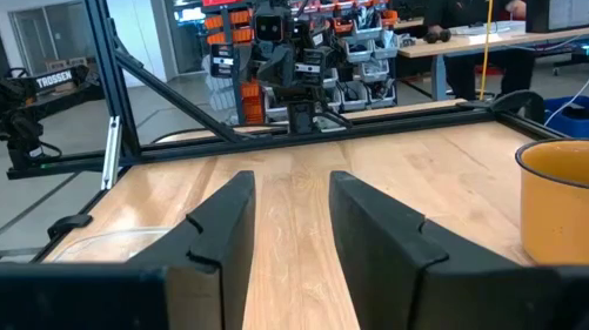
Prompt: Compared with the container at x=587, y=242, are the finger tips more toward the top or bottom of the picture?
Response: top

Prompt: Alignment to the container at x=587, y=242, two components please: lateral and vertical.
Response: right: 25.2 centimeters, then down: 13.9 centimeters

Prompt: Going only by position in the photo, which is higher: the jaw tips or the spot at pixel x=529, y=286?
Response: the jaw tips

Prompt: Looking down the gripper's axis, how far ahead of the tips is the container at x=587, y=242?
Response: 15.0 centimeters

